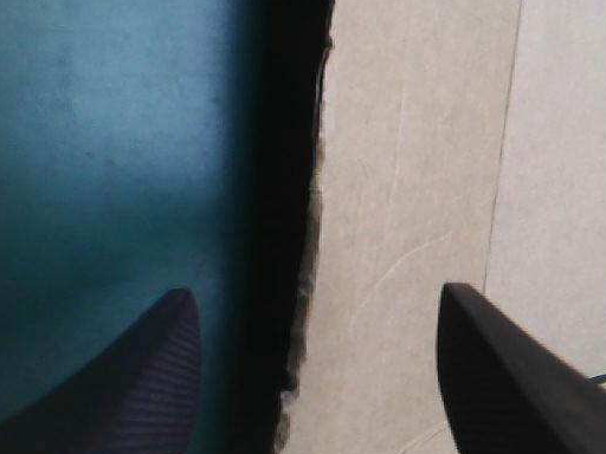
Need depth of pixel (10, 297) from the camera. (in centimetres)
Depth: 13.8cm.
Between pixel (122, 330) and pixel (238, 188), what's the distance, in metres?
Just about 0.047m.
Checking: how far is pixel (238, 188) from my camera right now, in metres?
The depth is 0.161m.
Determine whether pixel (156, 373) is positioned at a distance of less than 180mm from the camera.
yes
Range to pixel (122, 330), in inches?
I'd estimate 6.1in.
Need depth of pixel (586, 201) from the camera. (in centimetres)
Roughly 24.5cm.
